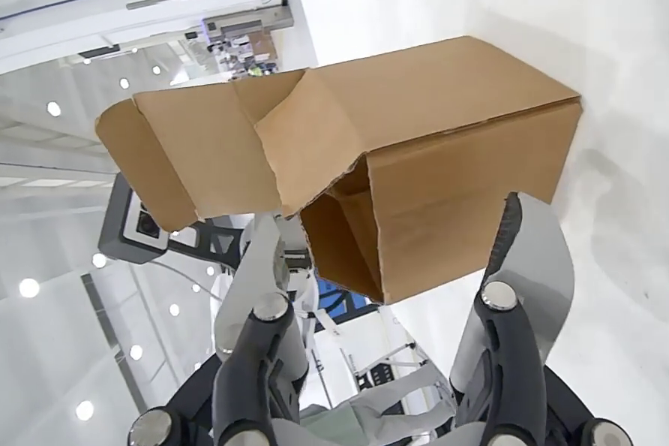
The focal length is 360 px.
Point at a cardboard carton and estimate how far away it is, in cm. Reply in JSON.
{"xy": [399, 156], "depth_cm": 10.9}
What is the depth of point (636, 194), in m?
0.113
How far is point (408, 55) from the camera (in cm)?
15.8
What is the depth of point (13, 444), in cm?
308.9
